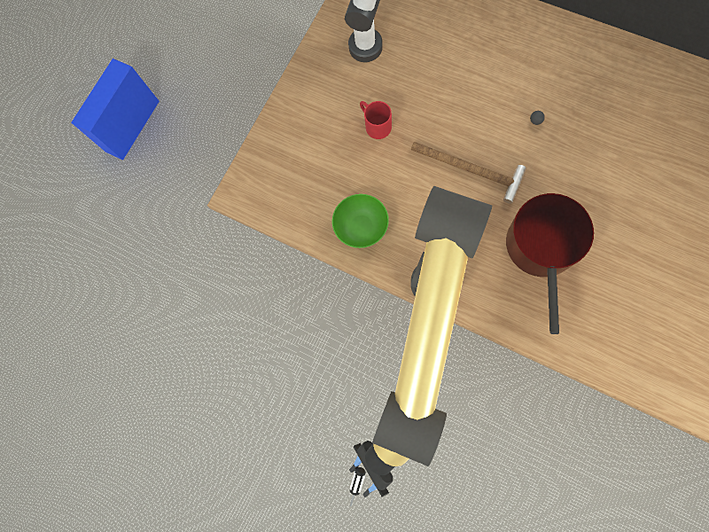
1. The screwdriver seen at (357, 482) is how far from the pot seen at (549, 241)? Answer in metres.
My estimate is 0.84 metres.
2. The mug seen at (377, 117) is how far from the hammer seen at (477, 169)? Answer in metres.
My estimate is 0.34 metres.
3. Pixel (151, 28) is how far from pixel (374, 411)? Answer in metres.
My estimate is 1.97 metres.
4. Pixel (272, 403) is how far from pixel (502, 183)? Answer in metres.
My estimate is 1.17 metres.
5. Pixel (385, 106) is how far from pixel (373, 89)? Answer in metres.
My estimate is 0.12 metres.
6. Find the distance between the pot seen at (549, 241) and the camera. Answer in metres.
Close to 1.50 metres.
